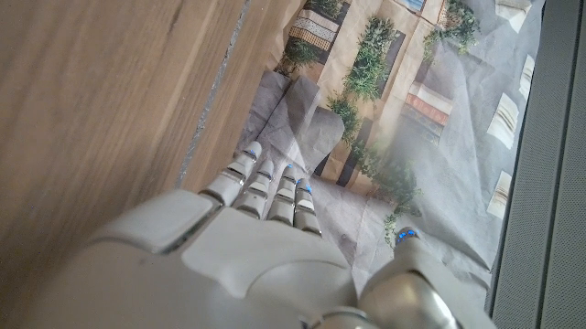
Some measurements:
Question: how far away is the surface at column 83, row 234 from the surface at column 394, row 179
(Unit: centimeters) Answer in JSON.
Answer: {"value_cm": 60.2}

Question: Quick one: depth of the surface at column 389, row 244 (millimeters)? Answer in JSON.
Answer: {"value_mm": 595}

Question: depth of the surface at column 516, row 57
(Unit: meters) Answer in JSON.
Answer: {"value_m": 0.658}

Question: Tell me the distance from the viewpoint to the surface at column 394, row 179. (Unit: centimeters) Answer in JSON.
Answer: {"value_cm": 57.1}

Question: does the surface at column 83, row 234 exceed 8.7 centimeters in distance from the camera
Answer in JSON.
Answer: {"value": true}

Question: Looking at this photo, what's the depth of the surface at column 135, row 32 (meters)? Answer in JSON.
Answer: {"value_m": 0.133}

